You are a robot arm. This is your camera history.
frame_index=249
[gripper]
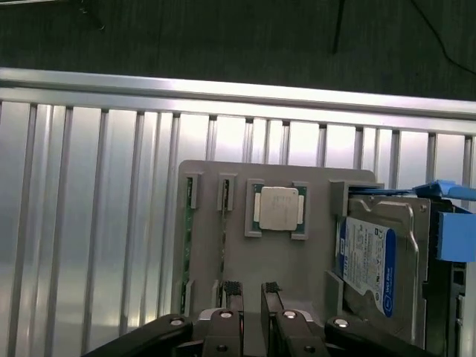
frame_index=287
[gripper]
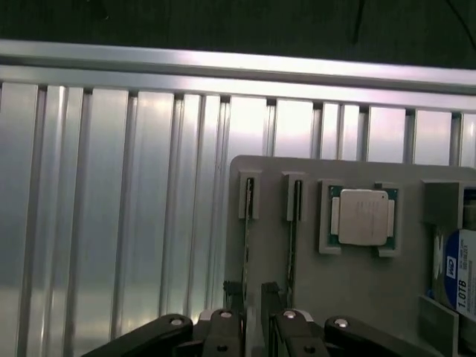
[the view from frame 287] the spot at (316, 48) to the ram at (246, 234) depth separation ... 86.3 centimeters
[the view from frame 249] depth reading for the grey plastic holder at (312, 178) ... 30.8 centimeters
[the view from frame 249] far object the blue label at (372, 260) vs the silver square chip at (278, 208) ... the silver square chip
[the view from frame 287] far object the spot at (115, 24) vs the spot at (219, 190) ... the spot at (115, 24)
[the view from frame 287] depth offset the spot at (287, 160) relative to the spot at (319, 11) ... -85.5 centimeters
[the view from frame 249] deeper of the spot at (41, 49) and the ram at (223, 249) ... the spot at (41, 49)
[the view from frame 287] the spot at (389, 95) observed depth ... 24.9 centimeters
